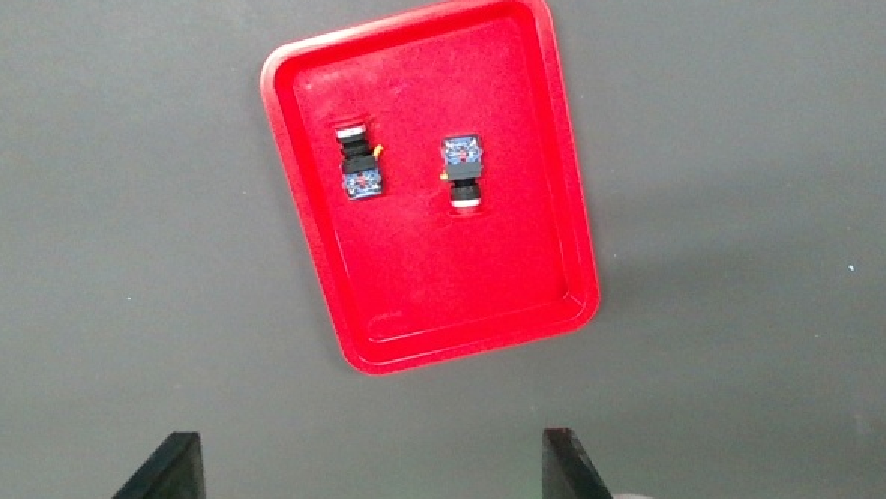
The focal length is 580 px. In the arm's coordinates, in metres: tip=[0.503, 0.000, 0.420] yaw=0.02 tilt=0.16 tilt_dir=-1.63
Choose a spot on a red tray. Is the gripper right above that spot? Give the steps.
Red tray: pixel (452, 272)
Going straight down, the gripper lands at: (406, 204)
Offset right in the picture ≈ 0.046 m
Offset up in the picture ≈ -0.072 m
Picture right, in the arm's axes = (cos(yaw), sin(yaw)) = (cos(0.02), sin(0.02)) = (1.000, 0.020)
Picture up, in the arm's axes = (-sin(yaw), cos(yaw)) = (-0.020, 1.000)
Move = offset right × picture right + offset up × picture up = 0.046 × (1.000, 0.020) + (-0.072) × (-0.020, 1.000) = (0.047, -0.071) m
Target = tip + move = (0.503, 0.000) + (0.047, -0.071) = (0.550, -0.071) m
Length of the move = √(0.047² + (-0.071)²) = 0.085 m
Lined up (within 0.02 m)? 0.085 ≥ 0.02, so no
